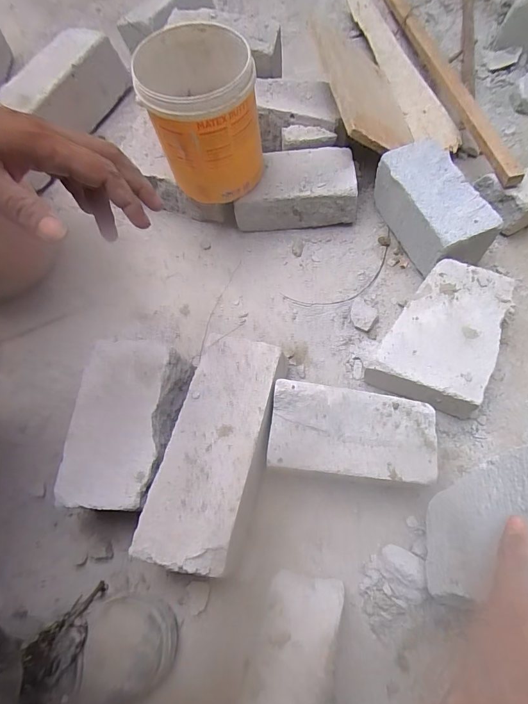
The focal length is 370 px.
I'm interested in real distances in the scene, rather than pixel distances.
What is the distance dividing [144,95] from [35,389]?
17.43 inches

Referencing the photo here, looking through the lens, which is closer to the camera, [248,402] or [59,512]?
[248,402]

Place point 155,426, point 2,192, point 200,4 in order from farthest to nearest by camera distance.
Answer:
1. point 200,4
2. point 155,426
3. point 2,192

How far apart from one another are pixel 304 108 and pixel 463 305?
1.433ft

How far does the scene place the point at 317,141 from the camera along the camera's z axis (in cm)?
63.6

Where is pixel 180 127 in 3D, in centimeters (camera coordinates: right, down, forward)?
(-10.3, -28.7, 49.6)

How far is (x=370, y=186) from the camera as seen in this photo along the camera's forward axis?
2.307 feet

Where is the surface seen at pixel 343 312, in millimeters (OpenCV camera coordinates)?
(130, -61, 581)

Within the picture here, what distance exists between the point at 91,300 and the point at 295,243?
0.354m

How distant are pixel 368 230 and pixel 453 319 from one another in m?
0.256

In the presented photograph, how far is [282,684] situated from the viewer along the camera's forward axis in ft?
1.069

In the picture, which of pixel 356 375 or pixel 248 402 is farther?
pixel 356 375

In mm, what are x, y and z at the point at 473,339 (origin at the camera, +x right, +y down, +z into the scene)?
(280, -15, 468)

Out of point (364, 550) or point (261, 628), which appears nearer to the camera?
point (261, 628)

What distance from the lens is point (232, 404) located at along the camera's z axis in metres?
0.441

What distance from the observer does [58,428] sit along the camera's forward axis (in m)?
0.559

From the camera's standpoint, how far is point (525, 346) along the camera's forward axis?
0.535 metres

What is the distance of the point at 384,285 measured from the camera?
1.993 ft

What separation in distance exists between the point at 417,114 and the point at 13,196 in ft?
2.506

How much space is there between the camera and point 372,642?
0.405m

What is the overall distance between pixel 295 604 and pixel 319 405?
20.1cm

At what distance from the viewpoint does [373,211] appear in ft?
2.169

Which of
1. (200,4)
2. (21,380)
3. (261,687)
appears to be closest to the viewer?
(261,687)
